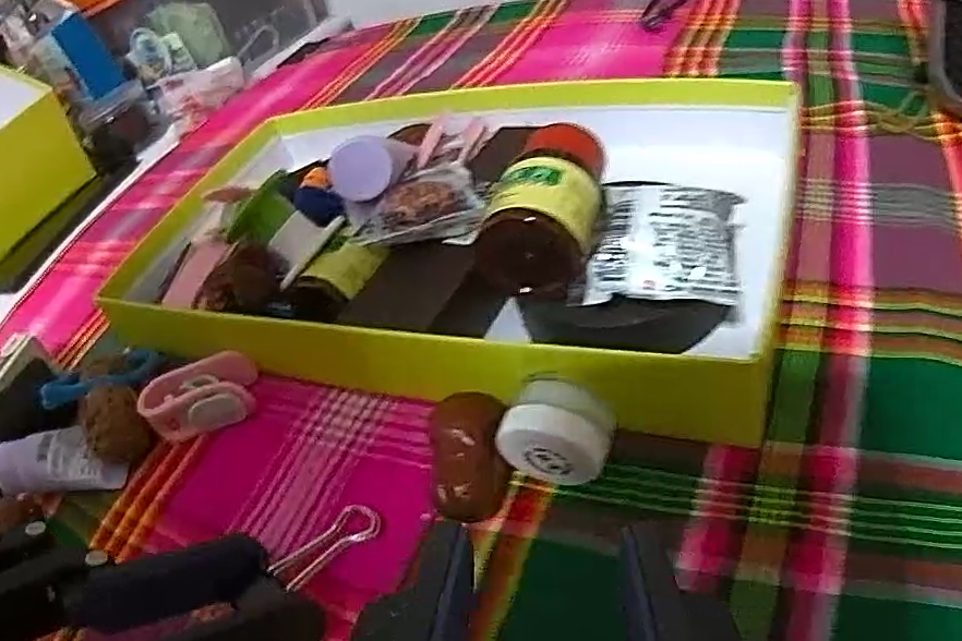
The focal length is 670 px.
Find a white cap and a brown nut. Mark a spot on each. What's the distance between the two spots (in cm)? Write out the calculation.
White cap: pixel (542, 440), depth ≈ 16.5 cm
Brown nut: pixel (463, 425), depth ≈ 17.5 cm
Gap in the image plane ≈ 2.1 cm
Depth gap = 17.5 - 16.5 = 1.0 cm
Distance = √(gap in the image plane² + depth gap²) = √(2.1² + 1.0²) = 2.3 cm
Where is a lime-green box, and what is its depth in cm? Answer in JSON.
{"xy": [730, 135], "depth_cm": 26.1}
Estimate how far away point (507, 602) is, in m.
0.157
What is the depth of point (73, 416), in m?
0.253
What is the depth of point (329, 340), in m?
0.200
